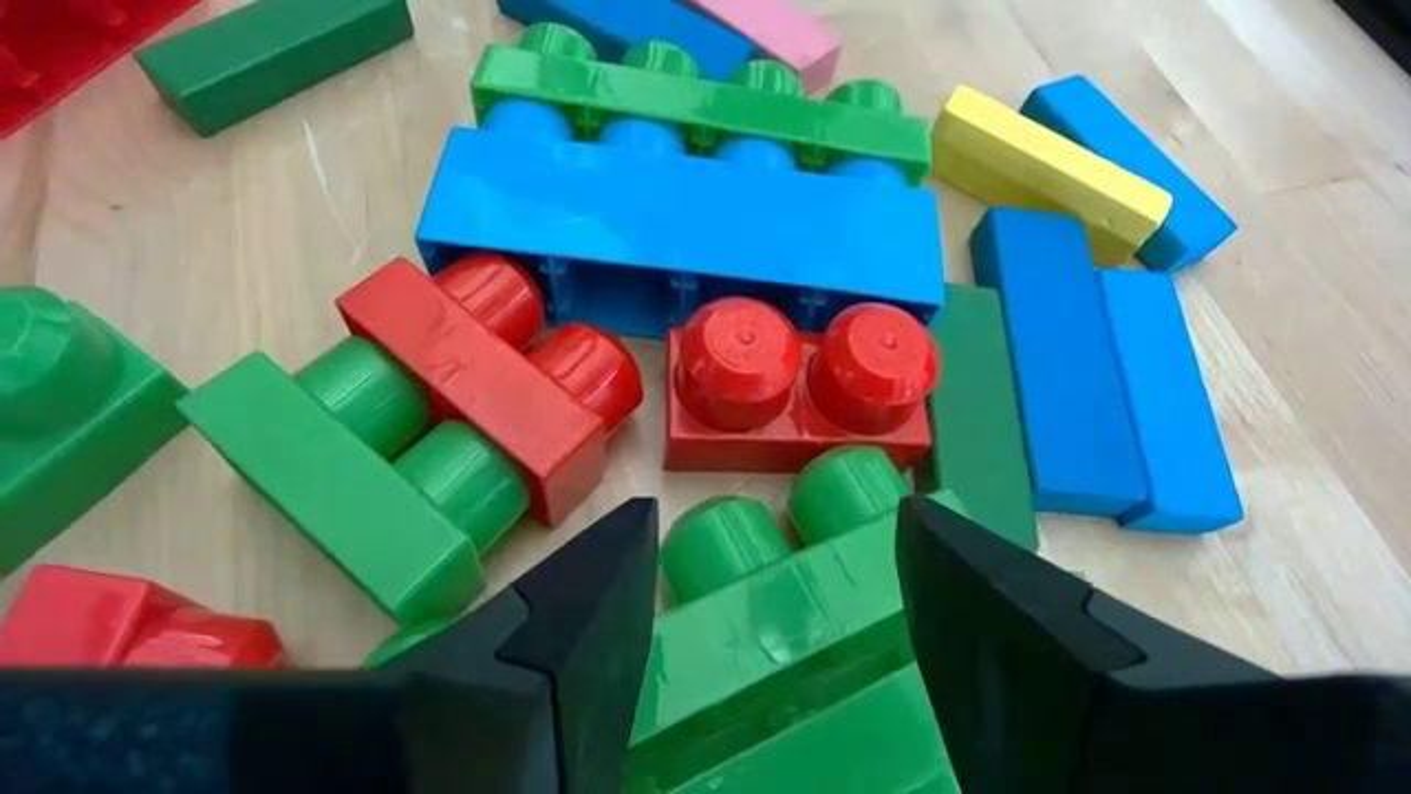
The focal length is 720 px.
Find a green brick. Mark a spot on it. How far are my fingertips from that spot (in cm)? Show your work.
Where the fingertips would meet: at (782, 525), depth ≈ 10.9 cm
Green brick: at (854, 124), depth ≈ 19.9 cm
Forward = object depth − fingertip depth = 19.9 − 10.9 = 9.0 cm
Right of the fingertips ≈ 2.9 cm
Down from the fingertips ≈ -9.6 cm
Distance = √(forward² + right² + down²) = √(9.0² + 2.9² + (-9.6)²) = 13.5 cm
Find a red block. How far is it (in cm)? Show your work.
Location: (781, 393)
Edges: (668, 383), (930, 389)
Span in the image = √((930 − 668)² + (389 − 383)²) = 262 px
True span ≈ 5.9 cm
Distance from the camera = focal length × true span / span in the image = 720 × 5.9 / 262 = 16.2 cm
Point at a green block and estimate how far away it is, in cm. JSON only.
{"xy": [267, 51], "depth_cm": 20.8}
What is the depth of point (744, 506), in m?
0.154
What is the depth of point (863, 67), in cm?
25.8
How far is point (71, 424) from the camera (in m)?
0.148
